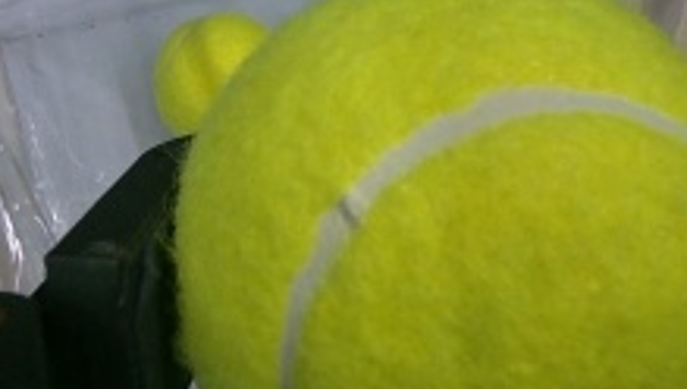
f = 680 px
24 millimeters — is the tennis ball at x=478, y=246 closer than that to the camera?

no

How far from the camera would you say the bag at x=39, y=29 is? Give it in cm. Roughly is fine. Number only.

37

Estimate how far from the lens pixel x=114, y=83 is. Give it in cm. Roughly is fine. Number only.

36

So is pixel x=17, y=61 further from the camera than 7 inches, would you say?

yes

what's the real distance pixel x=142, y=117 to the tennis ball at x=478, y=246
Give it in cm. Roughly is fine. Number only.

33

